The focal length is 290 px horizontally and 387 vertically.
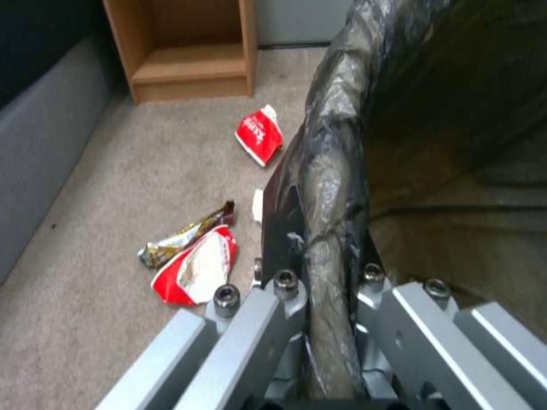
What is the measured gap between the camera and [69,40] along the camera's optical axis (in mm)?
717

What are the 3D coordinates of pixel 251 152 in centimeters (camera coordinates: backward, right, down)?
(-72.7, -5.7, -9.8)

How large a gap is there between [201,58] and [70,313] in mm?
707

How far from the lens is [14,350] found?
46.3 centimetres

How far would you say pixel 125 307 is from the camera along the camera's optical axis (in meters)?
0.503

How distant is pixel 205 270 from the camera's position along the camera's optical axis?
49.5 centimetres

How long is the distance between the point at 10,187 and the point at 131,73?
46.2 cm

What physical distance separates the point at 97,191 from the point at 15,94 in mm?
208

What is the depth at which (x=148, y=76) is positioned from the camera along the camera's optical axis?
0.908 m

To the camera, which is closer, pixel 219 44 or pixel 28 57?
pixel 28 57

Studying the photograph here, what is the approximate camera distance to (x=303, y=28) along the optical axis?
43.70 inches

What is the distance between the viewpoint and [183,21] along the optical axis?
1.059 m

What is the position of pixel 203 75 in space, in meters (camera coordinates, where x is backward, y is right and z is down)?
(-0.906, -0.222, -0.306)

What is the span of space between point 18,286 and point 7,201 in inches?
4.90

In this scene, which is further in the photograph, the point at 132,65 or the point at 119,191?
the point at 132,65

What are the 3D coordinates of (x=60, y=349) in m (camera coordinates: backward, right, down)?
(-0.461, -0.352, 0.179)

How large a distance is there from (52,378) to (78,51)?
0.625m

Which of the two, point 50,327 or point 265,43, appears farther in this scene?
point 265,43

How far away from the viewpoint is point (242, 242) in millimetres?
578

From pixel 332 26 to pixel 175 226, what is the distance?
0.852 meters

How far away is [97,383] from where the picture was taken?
0.427 metres

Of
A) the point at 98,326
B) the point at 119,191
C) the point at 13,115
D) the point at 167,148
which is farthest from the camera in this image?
the point at 167,148

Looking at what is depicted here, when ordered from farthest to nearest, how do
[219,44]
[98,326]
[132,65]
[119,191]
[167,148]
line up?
[219,44]
[132,65]
[167,148]
[119,191]
[98,326]
